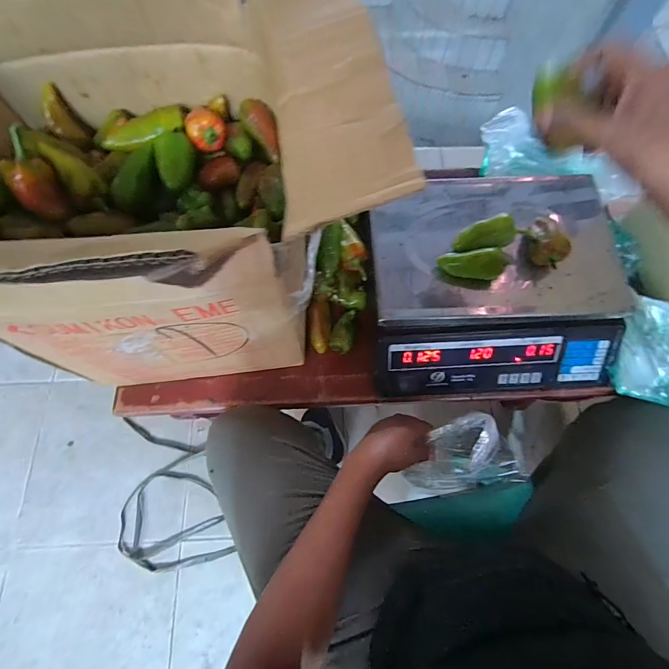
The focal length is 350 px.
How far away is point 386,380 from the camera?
49.9cm

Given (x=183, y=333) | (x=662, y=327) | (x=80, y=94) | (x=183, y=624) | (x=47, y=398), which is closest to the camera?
(x=183, y=333)

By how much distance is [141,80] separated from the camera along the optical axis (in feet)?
1.430

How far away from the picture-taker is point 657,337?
48.4 cm

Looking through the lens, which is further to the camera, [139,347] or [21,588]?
[21,588]

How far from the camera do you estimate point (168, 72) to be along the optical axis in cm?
43.5

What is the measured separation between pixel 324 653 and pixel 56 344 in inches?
15.86

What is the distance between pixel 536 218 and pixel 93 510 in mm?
1146

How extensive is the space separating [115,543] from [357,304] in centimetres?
81.5

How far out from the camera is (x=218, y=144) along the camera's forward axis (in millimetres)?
433

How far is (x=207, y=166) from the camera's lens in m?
0.440

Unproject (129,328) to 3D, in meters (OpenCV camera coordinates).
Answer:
(-0.192, -0.006, 0.329)

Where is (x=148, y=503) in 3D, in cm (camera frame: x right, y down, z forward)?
(-45.1, 41.2, 85.5)

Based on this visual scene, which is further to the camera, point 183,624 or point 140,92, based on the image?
point 183,624

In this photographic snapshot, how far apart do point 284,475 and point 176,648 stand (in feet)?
2.185

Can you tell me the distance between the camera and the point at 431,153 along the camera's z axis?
114.5cm

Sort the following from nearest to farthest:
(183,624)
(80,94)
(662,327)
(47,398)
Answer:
(80,94)
(662,327)
(183,624)
(47,398)

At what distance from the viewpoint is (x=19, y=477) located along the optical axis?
0.869 m

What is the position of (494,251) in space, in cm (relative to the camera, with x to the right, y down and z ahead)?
(20.8, -10.8, 45.7)

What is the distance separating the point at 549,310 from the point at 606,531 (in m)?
0.279

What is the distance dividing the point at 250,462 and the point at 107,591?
697mm

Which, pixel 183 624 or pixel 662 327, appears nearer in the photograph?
pixel 662 327

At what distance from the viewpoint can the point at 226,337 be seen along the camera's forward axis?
39.8 cm
